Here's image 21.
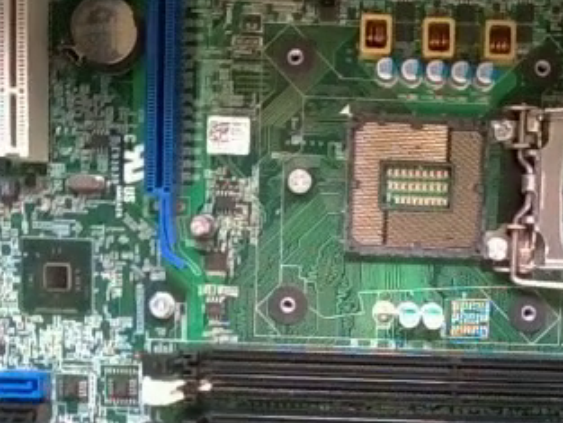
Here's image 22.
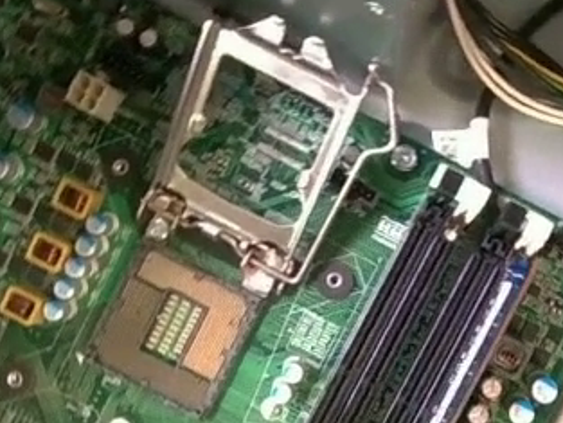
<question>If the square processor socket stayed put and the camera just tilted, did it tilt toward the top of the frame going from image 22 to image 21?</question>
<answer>No</answer>
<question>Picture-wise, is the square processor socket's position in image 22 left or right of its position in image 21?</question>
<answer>Left</answer>
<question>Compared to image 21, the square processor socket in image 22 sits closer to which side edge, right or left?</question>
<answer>Left</answer>
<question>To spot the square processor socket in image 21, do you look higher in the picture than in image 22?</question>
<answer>Yes</answer>
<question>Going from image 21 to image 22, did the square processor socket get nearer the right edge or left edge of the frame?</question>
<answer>Left edge</answer>
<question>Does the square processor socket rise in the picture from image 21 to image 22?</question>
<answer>No</answer>
